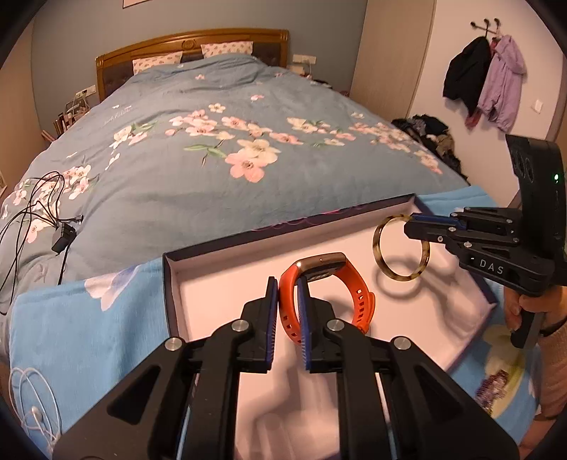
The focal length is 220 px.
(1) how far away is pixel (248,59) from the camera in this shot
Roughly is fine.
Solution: 130 centimeters.
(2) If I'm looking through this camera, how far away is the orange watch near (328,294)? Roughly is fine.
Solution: 18 centimeters.
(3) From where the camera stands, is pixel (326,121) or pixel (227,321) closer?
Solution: Pixel (227,321).
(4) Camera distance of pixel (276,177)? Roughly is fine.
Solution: 39 centimeters.
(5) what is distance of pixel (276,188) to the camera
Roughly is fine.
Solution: 38 centimeters.
